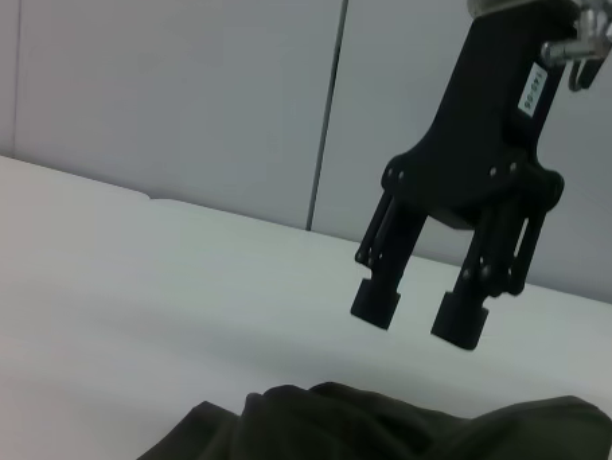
### Please tell me the depth of the spot at pixel (14, 77) as seen from the camera.
I'd say 37.4 inches.

### Please tell me the depth of the spot at pixel (221, 80) as seen from the camera.
I'd say 34.7 inches.

### Please tell me the depth of the spot at pixel (597, 85) as seen from the camera.
I'd say 30.5 inches.

### Please tell me the depth of the spot at pixel (148, 148) as seen from the camera.
I'd say 36.4 inches.

### Please tell me the depth of the spot at pixel (261, 31) as seen from the camera.
I'd say 33.6 inches.

### Please tell me the depth of the spot at pixel (413, 373) as seen from the camera.
I'd say 23.3 inches.

### What is the depth value of the spot at pixel (589, 340)?
Roughly 27.8 inches.

### How far is the spot at pixel (413, 373) from the spot at pixel (597, 85)?
Close to 14.2 inches.

